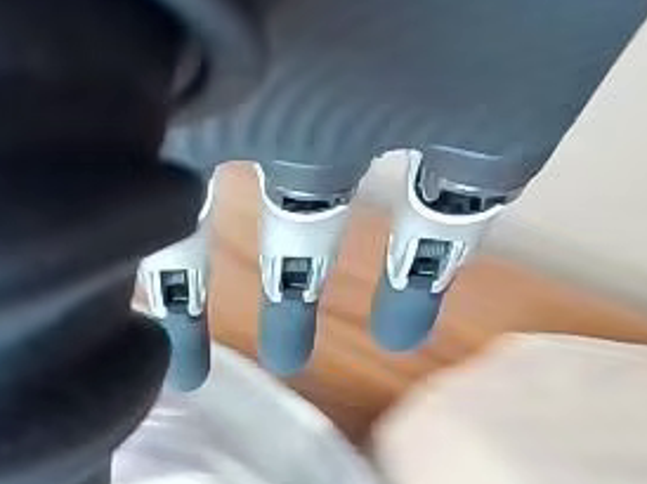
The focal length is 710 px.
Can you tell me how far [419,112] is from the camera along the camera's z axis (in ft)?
0.33

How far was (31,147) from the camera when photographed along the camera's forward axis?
0.05m

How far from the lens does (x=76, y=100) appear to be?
5.5 centimetres

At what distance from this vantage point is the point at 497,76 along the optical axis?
3.74 inches

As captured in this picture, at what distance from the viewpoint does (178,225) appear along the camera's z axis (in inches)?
2.90

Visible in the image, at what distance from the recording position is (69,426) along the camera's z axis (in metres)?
0.06

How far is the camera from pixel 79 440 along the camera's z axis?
0.06m

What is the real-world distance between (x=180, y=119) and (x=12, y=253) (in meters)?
0.03

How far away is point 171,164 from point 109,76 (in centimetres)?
1.4

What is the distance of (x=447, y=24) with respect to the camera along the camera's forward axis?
0.277 feet

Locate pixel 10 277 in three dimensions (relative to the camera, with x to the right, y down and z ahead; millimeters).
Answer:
(-23, 2, 51)

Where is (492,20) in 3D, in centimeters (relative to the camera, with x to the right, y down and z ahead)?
(1.7, -2.2, 8.6)

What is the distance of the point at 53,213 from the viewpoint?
5.3cm

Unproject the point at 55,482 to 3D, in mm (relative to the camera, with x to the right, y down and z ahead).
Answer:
(-25, 22, 61)
